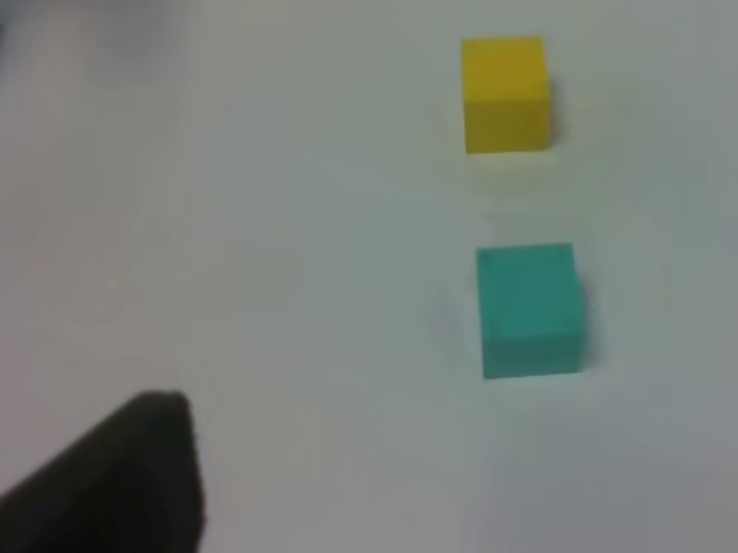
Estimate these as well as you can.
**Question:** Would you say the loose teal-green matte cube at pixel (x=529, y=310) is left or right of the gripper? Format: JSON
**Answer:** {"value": "right"}

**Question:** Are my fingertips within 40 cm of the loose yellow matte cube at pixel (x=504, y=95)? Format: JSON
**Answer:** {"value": true}

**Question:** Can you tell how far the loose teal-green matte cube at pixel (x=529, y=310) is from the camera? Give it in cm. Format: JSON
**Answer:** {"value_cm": 34.7}

